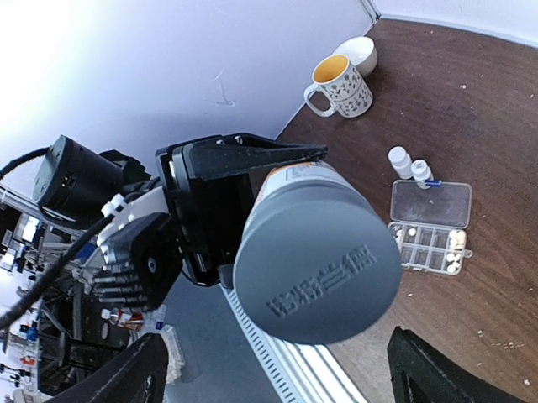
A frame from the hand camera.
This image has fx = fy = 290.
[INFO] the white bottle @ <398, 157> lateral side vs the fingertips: right
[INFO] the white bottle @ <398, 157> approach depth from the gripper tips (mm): 347
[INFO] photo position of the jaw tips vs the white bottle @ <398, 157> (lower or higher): lower
